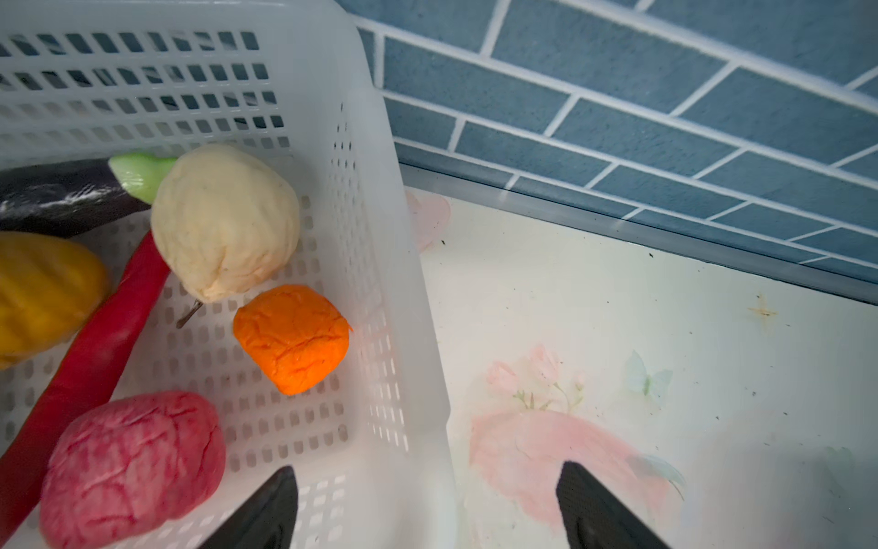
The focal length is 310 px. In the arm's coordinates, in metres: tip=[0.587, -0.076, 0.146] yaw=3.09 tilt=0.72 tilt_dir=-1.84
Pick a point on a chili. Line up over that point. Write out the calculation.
Chili: pixel (94, 361)
Going straight down, the gripper lands at: (412, 458)
Gap right in the image ≈ -0.162 m
Gap up in the image ≈ 0.038 m
Image right, in the arm's axes = (cos(yaw), sin(yaw)) = (cos(3.09), sin(3.09)) = (-0.999, 0.052)
Image up, in the arm's axes = (-sin(yaw), cos(yaw)) = (-0.052, -0.999)
Move = gap right × image right + gap up × image up = -0.162 × (-0.999, 0.052) + 0.038 × (-0.052, -0.999) = (0.160, -0.046) m
Target = tip + move = (0.587, -0.076) + (0.160, -0.046) = (0.747, -0.122) m
Distance to move = √(0.160² + (-0.046)²) = 0.166 m
Lined up before the move (within 0.02 m)? 0.166 ≥ 0.02, so no
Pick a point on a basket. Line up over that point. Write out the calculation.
Basket: pixel (365, 247)
Going straight down, the gripper lands at: (412, 458)
Gap right in the image ≈ -0.022 m
Gap up in the image ≈ 0.089 m
Image right, in the arm's axes = (cos(yaw), sin(yaw)) = (cos(3.09), sin(3.09)) = (-0.999, 0.052)
Image up, in the arm's axes = (-sin(yaw), cos(yaw)) = (-0.052, -0.999)
Move = gap right × image right + gap up × image up = -0.022 × (-0.999, 0.052) + 0.089 × (-0.052, -0.999) = (0.017, -0.090) m
Target = tip + move = (0.587, -0.076) + (0.017, -0.090) = (0.604, -0.166) m
Distance to move = √(0.017² + (-0.090)²) = 0.092 m
Lined up before the move (within 0.02 m)? 0.092 ≥ 0.02, so no
